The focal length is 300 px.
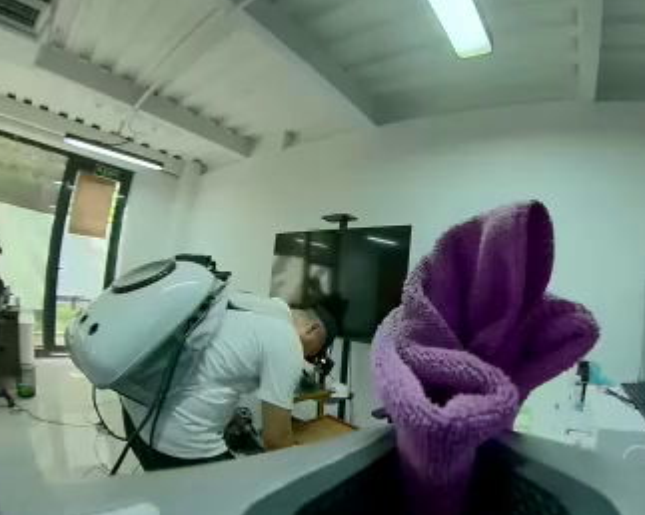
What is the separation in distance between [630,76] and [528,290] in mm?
2295

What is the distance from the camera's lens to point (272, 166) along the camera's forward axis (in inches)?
125.62

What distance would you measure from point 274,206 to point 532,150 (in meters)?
2.282

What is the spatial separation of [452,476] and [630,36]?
211.9 centimetres

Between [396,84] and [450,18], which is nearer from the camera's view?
[450,18]

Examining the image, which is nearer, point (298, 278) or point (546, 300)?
point (546, 300)

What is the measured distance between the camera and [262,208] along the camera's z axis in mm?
3158

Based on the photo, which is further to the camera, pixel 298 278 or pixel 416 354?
pixel 298 278

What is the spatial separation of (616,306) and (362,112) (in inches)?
84.79

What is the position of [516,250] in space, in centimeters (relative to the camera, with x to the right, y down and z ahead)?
(5.9, -0.3, 8.1)

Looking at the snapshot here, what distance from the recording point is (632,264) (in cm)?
99.3

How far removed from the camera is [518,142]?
1559 millimetres

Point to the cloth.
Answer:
(468, 346)

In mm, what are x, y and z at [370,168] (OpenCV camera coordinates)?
(342, -692, 2326)

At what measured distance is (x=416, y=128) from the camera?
6.935 feet

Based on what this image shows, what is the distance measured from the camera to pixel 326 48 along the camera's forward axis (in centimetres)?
187.3

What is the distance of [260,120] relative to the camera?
2968mm

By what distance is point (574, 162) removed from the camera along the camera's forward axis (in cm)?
129.6
